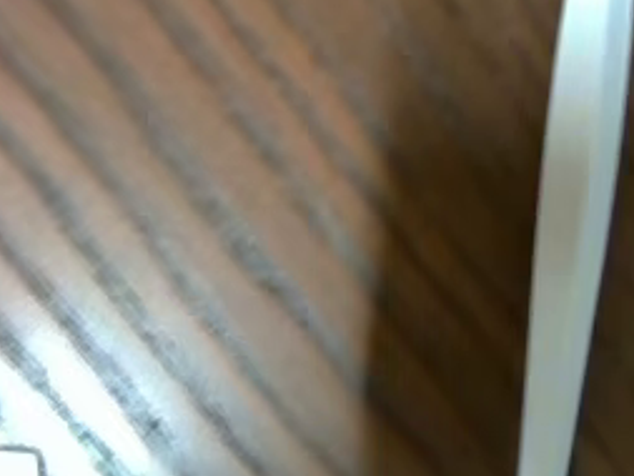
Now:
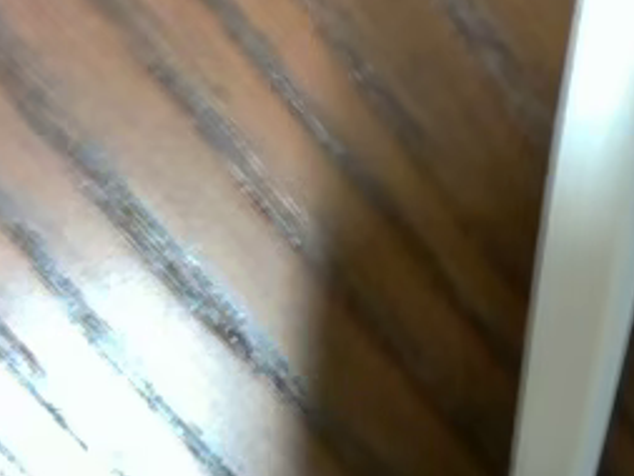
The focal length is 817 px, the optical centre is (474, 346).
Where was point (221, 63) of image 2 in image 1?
[277, 111]
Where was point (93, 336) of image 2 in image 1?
[179, 288]
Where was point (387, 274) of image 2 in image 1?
[380, 251]
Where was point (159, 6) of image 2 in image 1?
[239, 74]
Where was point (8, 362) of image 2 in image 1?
[120, 304]
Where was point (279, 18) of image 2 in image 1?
[316, 84]
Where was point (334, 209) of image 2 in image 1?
[346, 207]
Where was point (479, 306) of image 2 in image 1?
[441, 275]
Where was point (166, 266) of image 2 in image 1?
[233, 242]
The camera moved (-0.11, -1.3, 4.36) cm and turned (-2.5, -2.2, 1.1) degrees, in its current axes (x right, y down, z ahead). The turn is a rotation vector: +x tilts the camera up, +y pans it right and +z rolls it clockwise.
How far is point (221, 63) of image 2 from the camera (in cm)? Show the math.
Same point in image 1: (277, 111)
Lens distortion: small
Corrected for the turn = (277, 111) rotated by (2.5, 2.2, -1.1) degrees = (303, 78)
Parallax in x = 303 − 221 = 82 px
Pixels from centre = 303 − 474 = -171 px
Depth = (focal length × move right − pixels from centre × move ahead) / parallax = (817 × (-0.11) − (-171) × 4.36) / 82 = (-89.87 − (-745.56)) / 82 = 655.69 / 82 = 8.0 cm
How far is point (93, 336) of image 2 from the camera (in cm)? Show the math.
Same point in image 1: (179, 288)
Lens distortion: small
Corrected for the turn = (179, 288) rotated by (2.5, 2.2, -1.1) degrees = (212, 258)
Parallax in x = 212 − 93 = 119 px
Pixels from centre = 212 − 474 = -262 px
Depth = (focal length × move right − pixels from centre × move ahead) / parallax = (817 × (-0.11) − (-262) × 4.36) / 119 = (-89.87 − (-1142.32)) / 119 = 1052.45 / 119 = 8.8 cm
